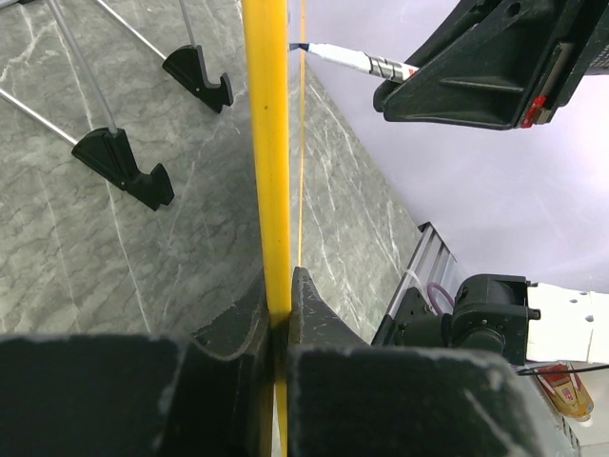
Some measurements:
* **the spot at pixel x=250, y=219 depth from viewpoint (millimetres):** 365
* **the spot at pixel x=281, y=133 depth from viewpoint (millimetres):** 65
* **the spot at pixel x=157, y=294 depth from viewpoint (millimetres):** 267
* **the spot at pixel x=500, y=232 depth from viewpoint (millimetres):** 628
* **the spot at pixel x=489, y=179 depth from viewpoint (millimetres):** 595
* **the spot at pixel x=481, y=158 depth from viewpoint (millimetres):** 585
